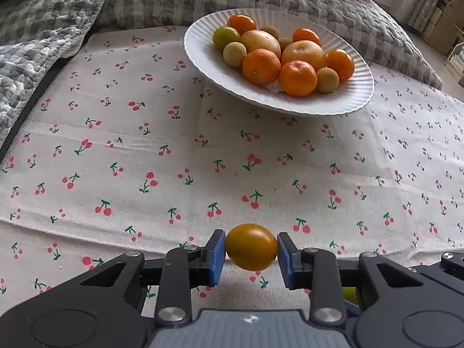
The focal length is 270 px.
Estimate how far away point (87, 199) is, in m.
0.177
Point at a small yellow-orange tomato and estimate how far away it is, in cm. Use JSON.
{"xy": [252, 247], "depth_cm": 13.9}
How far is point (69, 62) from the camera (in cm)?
25.7
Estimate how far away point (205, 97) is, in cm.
25.7
